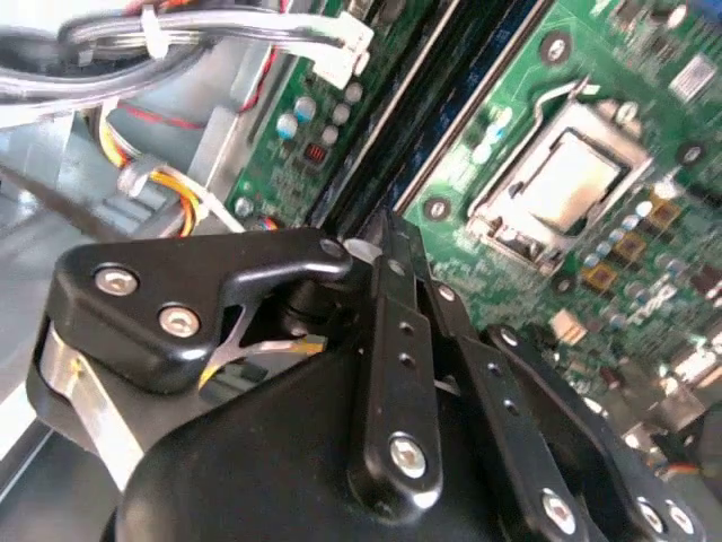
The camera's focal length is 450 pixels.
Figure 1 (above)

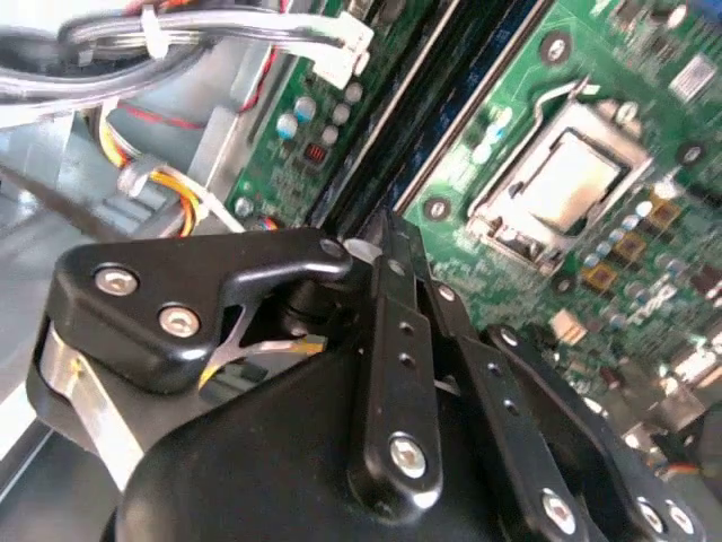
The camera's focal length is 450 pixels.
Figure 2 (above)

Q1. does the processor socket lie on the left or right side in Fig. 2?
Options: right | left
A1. right

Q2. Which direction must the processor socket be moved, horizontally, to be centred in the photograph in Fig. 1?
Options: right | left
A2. left

